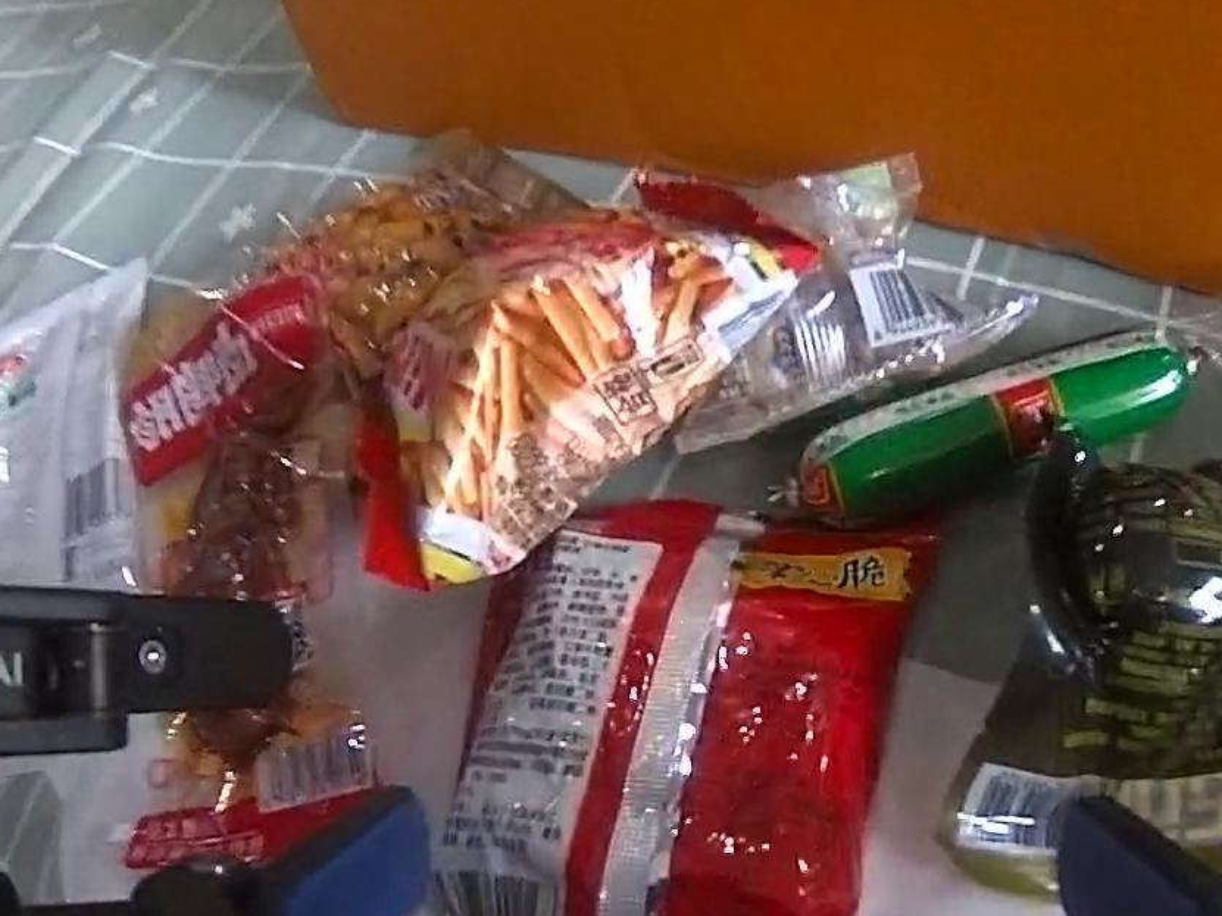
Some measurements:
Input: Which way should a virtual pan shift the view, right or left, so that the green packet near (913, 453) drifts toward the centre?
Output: right
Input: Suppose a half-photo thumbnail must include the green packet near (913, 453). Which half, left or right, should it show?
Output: right
